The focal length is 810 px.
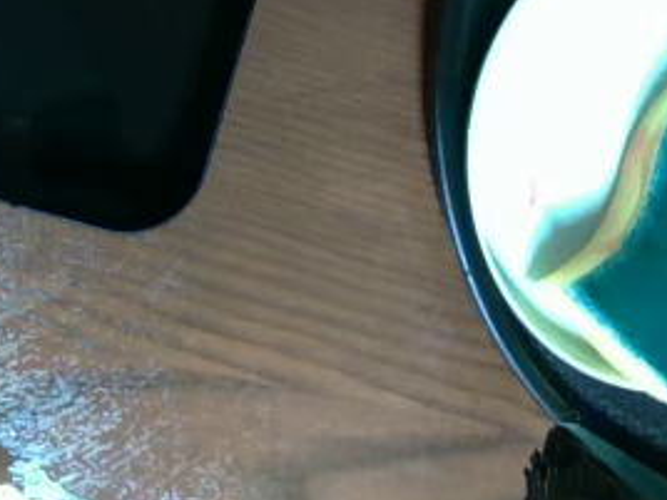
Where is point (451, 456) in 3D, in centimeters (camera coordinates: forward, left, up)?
(34.2, -4.5, -8.2)

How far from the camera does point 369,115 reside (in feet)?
1.010

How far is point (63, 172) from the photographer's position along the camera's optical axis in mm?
275

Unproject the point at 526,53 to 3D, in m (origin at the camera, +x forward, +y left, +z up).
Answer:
(0.312, -0.071, 0.074)

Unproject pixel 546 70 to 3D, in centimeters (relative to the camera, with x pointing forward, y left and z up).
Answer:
(31.9, -8.0, 6.9)

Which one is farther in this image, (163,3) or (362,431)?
(362,431)

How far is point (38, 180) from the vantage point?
0.272 metres

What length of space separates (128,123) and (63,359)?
89 millimetres

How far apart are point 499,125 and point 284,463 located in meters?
0.153

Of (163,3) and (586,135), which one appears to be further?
(586,135)

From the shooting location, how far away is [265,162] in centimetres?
29.8

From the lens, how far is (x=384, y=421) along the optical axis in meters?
0.331

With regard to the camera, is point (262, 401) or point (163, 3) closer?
point (163, 3)

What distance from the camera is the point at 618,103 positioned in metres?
0.333

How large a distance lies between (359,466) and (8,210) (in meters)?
0.168

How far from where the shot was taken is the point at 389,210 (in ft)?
1.038

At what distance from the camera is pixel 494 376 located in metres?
0.342

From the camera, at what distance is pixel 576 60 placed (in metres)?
0.323

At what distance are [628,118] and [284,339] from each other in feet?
0.527

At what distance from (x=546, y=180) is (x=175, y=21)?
15.5cm
